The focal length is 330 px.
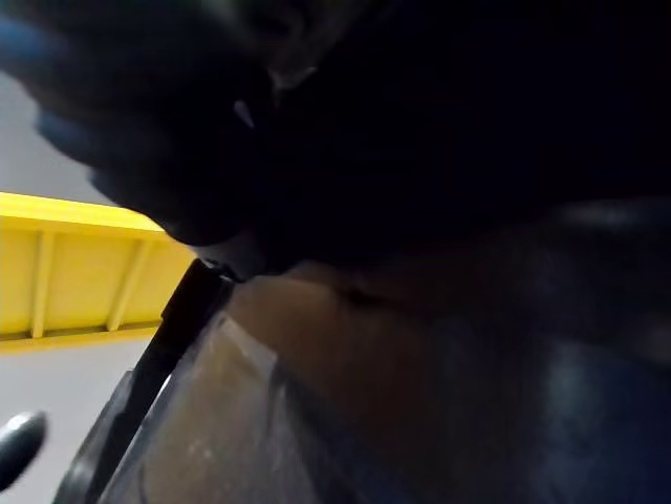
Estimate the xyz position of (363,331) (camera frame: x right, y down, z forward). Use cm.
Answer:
(0.9, 1.4, 7.3)

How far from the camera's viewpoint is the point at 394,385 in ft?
0.206

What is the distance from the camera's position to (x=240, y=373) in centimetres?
10.6

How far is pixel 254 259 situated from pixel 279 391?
0.122 ft

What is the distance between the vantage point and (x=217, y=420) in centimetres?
13.2

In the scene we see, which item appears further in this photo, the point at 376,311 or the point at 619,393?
the point at 376,311

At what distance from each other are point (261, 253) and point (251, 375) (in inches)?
1.50

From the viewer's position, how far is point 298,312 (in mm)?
91

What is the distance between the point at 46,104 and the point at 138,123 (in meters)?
0.017

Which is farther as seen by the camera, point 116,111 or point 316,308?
point 316,308

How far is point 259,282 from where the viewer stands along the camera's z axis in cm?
11.1

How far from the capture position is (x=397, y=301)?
0.068 meters

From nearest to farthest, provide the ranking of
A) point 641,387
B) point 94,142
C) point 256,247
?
point 641,387, point 94,142, point 256,247

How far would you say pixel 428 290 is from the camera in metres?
0.064

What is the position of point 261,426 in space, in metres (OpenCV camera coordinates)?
(-0.017, 0.047, 0.098)

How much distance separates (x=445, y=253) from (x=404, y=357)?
0.071ft

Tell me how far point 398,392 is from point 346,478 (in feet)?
0.062

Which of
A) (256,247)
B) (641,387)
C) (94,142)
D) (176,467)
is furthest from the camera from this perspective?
(176,467)

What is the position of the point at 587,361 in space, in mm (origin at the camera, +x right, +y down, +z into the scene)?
(38, 13, 47)

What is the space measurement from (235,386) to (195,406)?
0.031 metres

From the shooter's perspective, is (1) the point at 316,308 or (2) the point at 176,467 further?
(2) the point at 176,467

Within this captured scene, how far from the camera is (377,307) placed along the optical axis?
0.072 metres

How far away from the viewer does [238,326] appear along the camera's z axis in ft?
0.371
